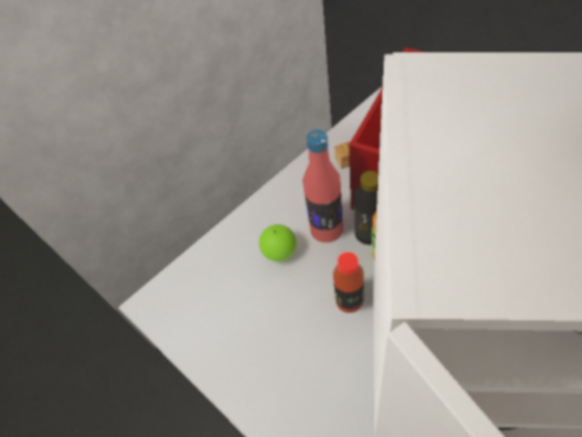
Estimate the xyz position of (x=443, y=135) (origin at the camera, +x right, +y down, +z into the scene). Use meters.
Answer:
(0.119, -0.065, 0.365)

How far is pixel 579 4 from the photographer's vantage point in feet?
7.503

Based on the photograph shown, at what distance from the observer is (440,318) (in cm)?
28.1

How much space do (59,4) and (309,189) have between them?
48.5cm

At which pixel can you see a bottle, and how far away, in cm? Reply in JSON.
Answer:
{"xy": [348, 283], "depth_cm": 68.5}

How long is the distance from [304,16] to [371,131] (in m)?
0.539

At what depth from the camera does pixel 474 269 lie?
0.296 m

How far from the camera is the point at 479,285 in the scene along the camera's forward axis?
11.39 inches

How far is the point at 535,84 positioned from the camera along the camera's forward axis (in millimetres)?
387

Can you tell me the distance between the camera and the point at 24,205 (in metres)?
0.948

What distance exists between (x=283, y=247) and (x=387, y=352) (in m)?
0.499

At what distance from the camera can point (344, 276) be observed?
680mm

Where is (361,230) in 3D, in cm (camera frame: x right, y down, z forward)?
(12.0, 2.0, 80.2)

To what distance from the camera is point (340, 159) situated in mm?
918
